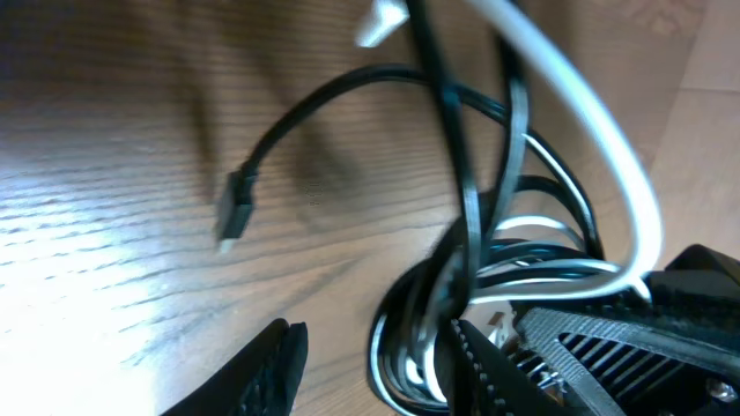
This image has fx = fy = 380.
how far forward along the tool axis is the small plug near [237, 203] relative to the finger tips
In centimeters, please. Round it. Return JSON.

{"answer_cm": 8}

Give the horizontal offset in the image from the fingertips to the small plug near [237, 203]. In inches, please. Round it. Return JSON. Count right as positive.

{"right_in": -2}

